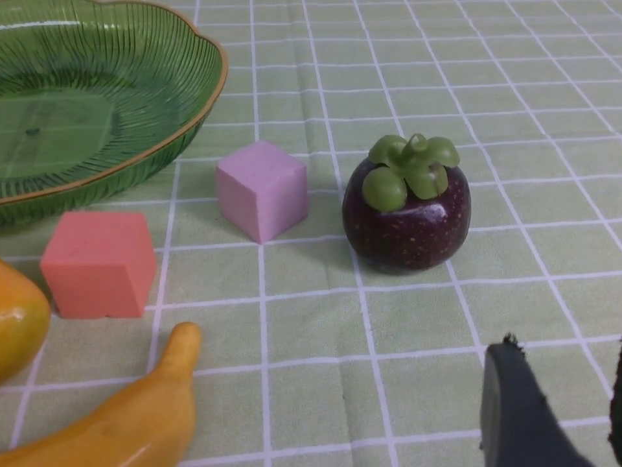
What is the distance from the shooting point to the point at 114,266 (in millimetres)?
252

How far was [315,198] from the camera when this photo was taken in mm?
337

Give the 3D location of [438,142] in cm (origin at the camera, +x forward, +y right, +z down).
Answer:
(26.9, 5.9, -4.2)

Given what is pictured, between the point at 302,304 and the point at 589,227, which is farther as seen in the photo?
the point at 589,227

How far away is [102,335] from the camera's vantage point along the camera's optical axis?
0.879ft

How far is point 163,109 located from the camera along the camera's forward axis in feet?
1.308

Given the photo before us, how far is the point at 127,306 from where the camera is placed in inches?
10.61

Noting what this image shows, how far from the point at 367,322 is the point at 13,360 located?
5.66 inches

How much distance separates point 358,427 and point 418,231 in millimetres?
89

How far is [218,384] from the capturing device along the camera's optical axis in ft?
0.813

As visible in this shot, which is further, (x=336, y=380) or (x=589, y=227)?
(x=589, y=227)

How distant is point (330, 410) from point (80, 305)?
122 millimetres

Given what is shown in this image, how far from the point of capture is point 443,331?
266 millimetres

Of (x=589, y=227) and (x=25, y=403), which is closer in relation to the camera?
(x=25, y=403)

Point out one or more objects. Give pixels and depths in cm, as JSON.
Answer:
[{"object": "banana", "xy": [127, 414], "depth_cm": 19.9}, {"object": "tablecloth", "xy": [561, 98], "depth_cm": 41.9}]

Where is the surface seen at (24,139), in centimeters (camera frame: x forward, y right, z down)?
(38.1, -17.9, -5.9)

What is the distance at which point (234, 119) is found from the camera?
39.9 centimetres

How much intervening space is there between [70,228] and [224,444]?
0.386ft
